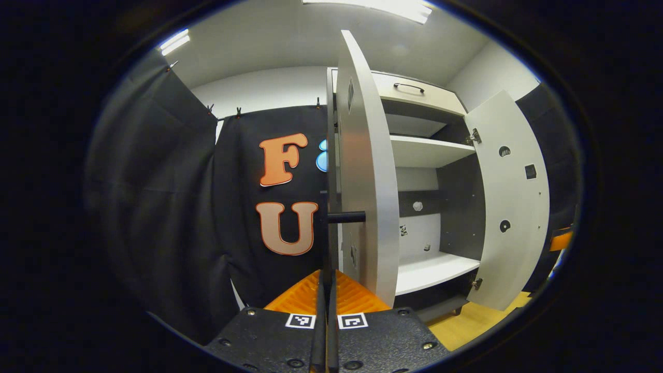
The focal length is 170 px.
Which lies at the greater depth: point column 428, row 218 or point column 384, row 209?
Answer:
point column 428, row 218
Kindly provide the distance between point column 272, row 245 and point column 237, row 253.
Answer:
6.7 inches
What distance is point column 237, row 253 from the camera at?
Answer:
19.1 inches
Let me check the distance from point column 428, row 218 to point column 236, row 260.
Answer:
24.5 inches
